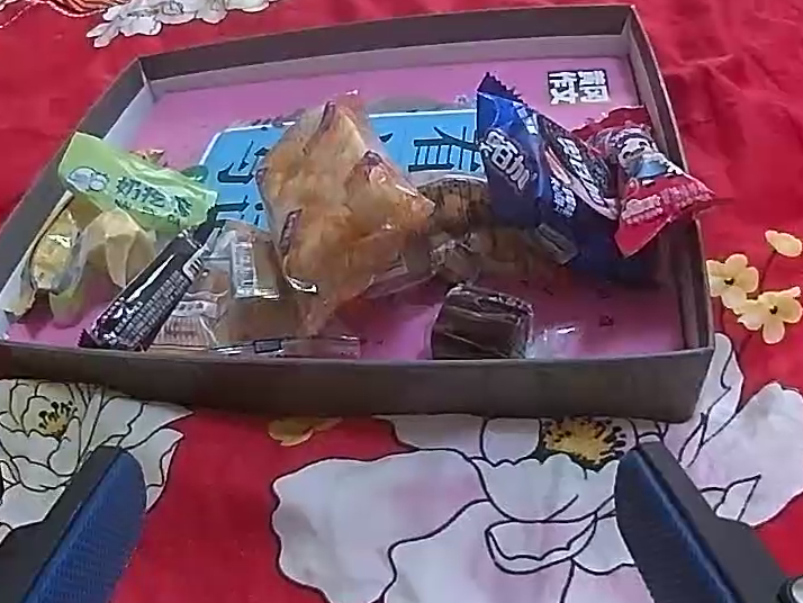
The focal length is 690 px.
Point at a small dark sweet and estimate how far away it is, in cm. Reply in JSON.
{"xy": [484, 320], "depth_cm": 21.3}
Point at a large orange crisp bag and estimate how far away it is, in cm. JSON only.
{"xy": [343, 188], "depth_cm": 21.9}
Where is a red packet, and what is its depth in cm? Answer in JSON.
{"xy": [647, 182], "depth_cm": 21.2}
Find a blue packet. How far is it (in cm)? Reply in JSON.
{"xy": [534, 177], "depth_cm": 21.9}
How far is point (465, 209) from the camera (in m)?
0.239
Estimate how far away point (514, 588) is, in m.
0.177
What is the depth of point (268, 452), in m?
0.221
